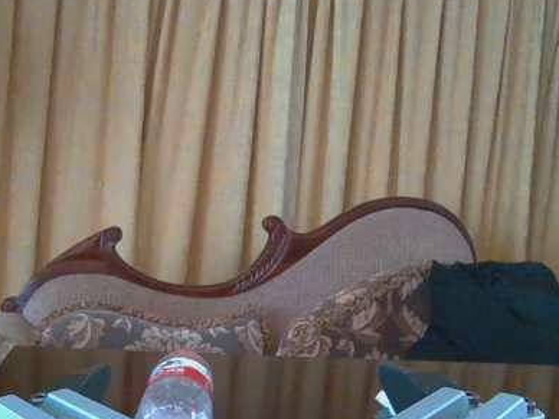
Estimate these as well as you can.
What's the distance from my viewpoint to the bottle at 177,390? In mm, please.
469 millimeters

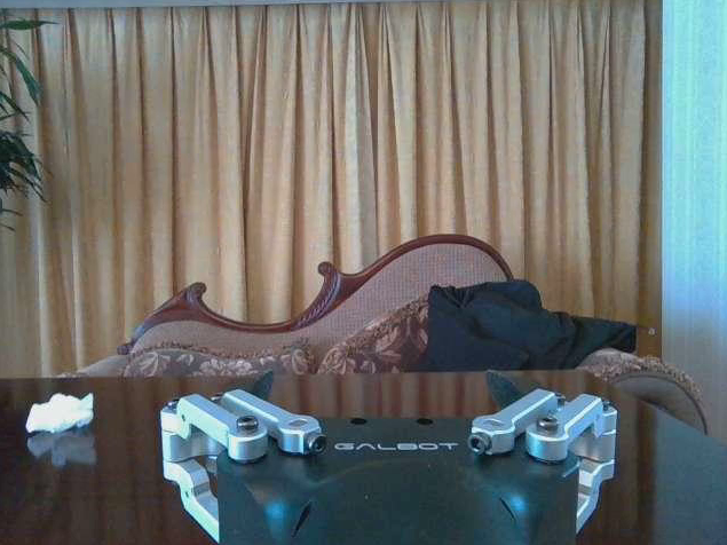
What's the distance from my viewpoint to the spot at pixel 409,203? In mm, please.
2431 millimeters

